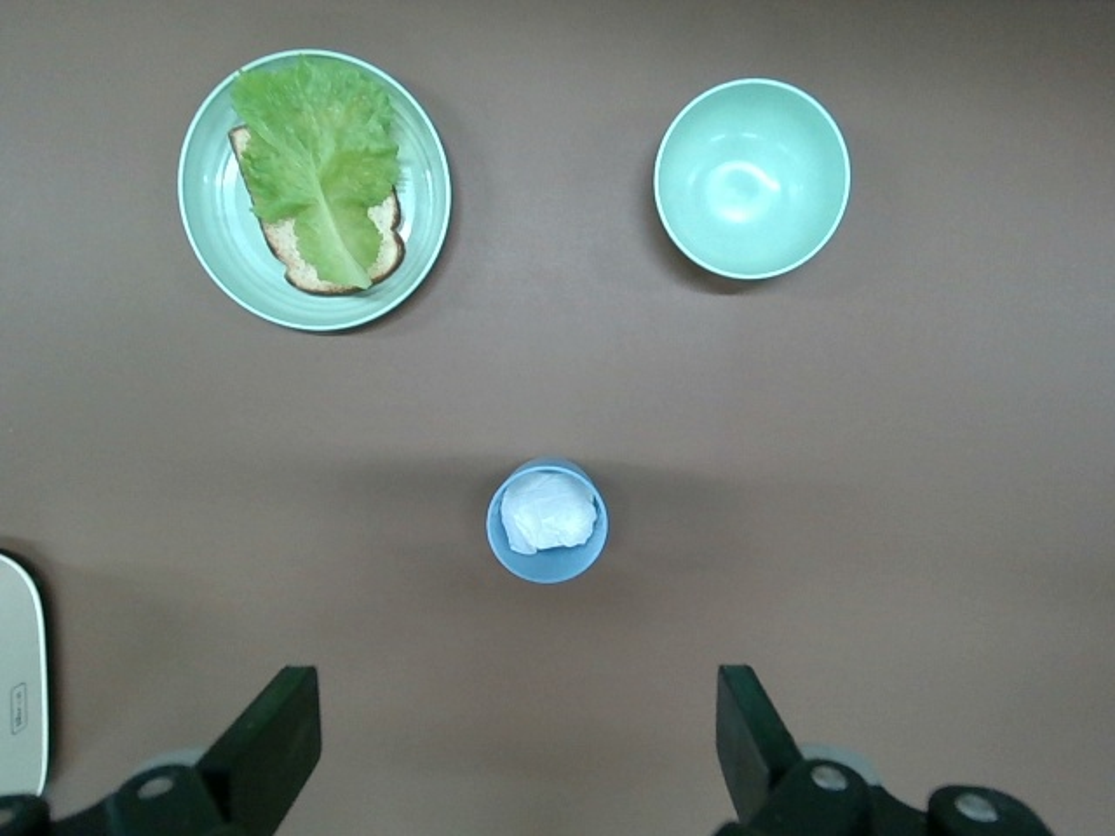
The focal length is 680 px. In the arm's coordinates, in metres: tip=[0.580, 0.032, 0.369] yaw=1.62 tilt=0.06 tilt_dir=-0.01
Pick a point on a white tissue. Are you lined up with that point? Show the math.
White tissue: at (547, 509)
Where the gripper would land: (552, 434)
Gap right in the picture ≈ -0.002 m
Gap up in the picture ≈ -0.044 m
Picture right, in the arm's axes = (cos(yaw), sin(yaw)) = (cos(1.62), sin(1.62)) = (-0.049, 0.999)
Picture up, in the arm's axes = (-sin(yaw), cos(yaw)) = (-0.999, -0.049)
Move = gap right · picture right + gap up · picture up = -0.002 · (-0.049, 0.999) + (-0.044) · (-0.999, -0.049) = (0.044, 0.000) m
New position = tip + move = (0.580, 0.032) + (0.044, 0.000) = (0.624, 0.032) m
Distance to move = √(0.044² + 0.000²) = 0.044 m
Lined up (within 0.02 m)? 0.044 ≥ 0.02, so no
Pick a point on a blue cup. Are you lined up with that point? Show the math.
Blue cup: at (560, 565)
Where the gripper would land: (552, 434)
Gap right in the picture ≈ 0.006 m
Gap up in the picture ≈ -0.081 m
Picture right, in the arm's axes = (cos(yaw), sin(yaw)) = (cos(1.62), sin(1.62)) = (-0.049, 0.999)
Picture up, in the arm's axes = (-sin(yaw), cos(yaw)) = (-0.999, -0.049)
Move = gap right · picture right + gap up · picture up = 0.006 · (-0.049, 0.999) + (-0.081) · (-0.999, -0.049) = (0.081, 0.010) m
New position = tip + move = (0.580, 0.032) + (0.081, 0.010) = (0.661, 0.042) m
Distance to move = √(0.081² + 0.010²) = 0.082 m
Lined up (within 0.02 m)? 0.082 ≥ 0.02, so no
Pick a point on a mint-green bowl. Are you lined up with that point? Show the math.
Mint-green bowl: at (753, 169)
Where the gripper would land: (552, 434)
Gap right in the picture ≈ 0.153 m
Gap up in the picture ≈ 0.199 m
Picture right, in the arm's axes = (cos(yaw), sin(yaw)) = (cos(1.62), sin(1.62)) = (-0.049, 0.999)
Picture up, in the arm's axes = (-sin(yaw), cos(yaw)) = (-0.999, -0.049)
Move = gap right · picture right + gap up · picture up = 0.153 · (-0.049, 0.999) + 0.199 · (-0.999, -0.049) = (-0.206, 0.143) m
New position = tip + move = (0.580, 0.032) + (-0.206, 0.143) = (0.374, 0.175) m
Distance to move = √((-0.206)² + 0.143²) = 0.251 m
Lined up (within 0.02 m)? 0.251 ≥ 0.02, so no
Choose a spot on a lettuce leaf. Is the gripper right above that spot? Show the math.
Lettuce leaf: at (319, 161)
Where the gripper would land: (552, 434)
Gap right in the picture ≈ -0.161 m
Gap up in the picture ≈ 0.204 m
Picture right, in the arm's axes = (cos(yaw), sin(yaw)) = (cos(1.62), sin(1.62)) = (-0.049, 0.999)
Picture up, in the arm's axes = (-sin(yaw), cos(yaw)) = (-0.999, -0.049)
Move = gap right · picture right + gap up · picture up = -0.161 · (-0.049, 0.999) + 0.204 · (-0.999, -0.049) = (-0.196, -0.171) m
New position = tip + move = (0.580, 0.032) + (-0.196, -0.171) = (0.384, -0.139) m
Distance to move = √((-0.196)² + (-0.171)²) = 0.260 m
Lined up (within 0.02 m)? 0.260 ≥ 0.02, so no
